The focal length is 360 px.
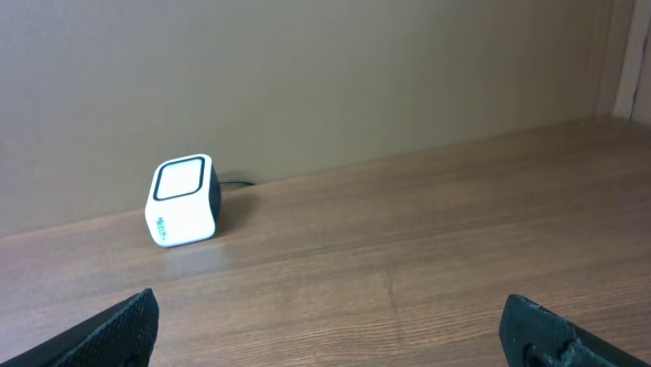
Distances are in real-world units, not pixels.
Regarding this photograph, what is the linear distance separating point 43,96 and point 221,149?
0.276 meters

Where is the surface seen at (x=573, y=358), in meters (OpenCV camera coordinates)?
(0.047, 0.034, 0.067)

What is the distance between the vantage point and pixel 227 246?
0.478 metres

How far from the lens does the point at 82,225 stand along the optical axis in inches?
24.44

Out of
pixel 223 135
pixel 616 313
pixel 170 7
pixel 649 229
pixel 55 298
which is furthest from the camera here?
pixel 223 135

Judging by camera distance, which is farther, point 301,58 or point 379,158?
point 379,158

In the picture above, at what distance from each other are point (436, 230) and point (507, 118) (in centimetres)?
32.4

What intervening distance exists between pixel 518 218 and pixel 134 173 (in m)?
0.590

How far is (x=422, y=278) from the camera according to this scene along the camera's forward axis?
35.9 centimetres

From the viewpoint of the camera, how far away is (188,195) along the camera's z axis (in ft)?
1.613

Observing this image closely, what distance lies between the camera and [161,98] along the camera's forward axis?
0.564 m

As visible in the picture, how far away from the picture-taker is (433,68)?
0.577 metres

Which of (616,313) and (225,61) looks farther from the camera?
(225,61)

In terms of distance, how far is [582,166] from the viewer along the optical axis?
19.44 inches

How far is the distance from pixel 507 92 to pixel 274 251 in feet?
1.548

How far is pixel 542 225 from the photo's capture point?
0.397 meters

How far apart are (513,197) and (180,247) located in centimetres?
45.3

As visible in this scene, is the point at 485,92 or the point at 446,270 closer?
the point at 446,270

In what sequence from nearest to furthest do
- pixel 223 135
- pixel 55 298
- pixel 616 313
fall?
pixel 616 313 < pixel 55 298 < pixel 223 135

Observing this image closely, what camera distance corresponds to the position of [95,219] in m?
0.629

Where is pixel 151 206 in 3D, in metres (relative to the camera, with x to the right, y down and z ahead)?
(-0.237, 0.032, 0.489)

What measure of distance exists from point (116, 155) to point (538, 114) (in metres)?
0.732

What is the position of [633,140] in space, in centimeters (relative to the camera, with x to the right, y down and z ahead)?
(47.3, -6.6, 53.7)
